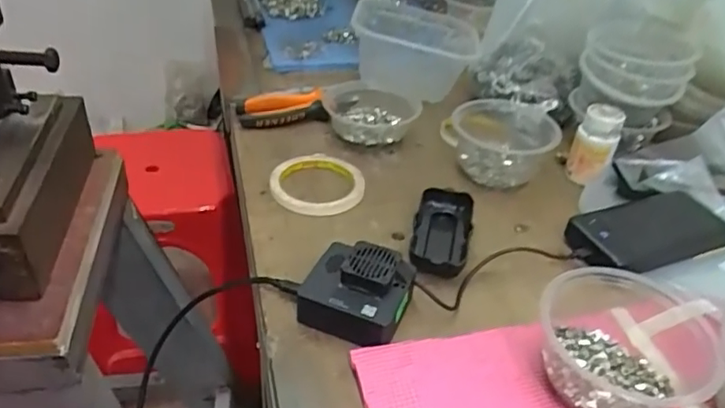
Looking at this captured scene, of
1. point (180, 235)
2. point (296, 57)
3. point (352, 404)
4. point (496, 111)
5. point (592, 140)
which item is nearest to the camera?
point (352, 404)

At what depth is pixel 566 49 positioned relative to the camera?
749 mm

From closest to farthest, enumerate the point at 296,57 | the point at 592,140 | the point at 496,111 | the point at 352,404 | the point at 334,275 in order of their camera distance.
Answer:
the point at 352,404
the point at 334,275
the point at 592,140
the point at 496,111
the point at 296,57

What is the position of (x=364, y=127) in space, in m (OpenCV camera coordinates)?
(0.002, -0.087, 0.660)

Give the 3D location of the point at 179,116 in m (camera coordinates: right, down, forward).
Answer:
(-0.502, -0.238, 1.574)

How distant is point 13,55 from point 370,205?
13.26 inches

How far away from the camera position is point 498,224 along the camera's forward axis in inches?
22.65

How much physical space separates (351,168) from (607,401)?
34.3cm

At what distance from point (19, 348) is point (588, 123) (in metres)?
0.57

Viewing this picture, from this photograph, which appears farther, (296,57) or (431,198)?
(296,57)

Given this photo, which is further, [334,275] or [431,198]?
[431,198]

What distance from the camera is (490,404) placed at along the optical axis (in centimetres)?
40.0

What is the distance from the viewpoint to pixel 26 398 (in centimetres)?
51.1

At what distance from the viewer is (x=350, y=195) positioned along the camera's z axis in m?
0.58

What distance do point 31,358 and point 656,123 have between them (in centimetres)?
66.9

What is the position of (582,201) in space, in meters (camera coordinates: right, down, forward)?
(0.234, -0.003, 0.611)

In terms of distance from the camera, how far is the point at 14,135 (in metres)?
0.54

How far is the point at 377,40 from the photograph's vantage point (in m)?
0.69

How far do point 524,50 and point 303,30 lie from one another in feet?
1.35

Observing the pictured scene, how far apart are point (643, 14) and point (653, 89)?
0.10 meters

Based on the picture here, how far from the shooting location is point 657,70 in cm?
62.6

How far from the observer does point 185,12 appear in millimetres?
567
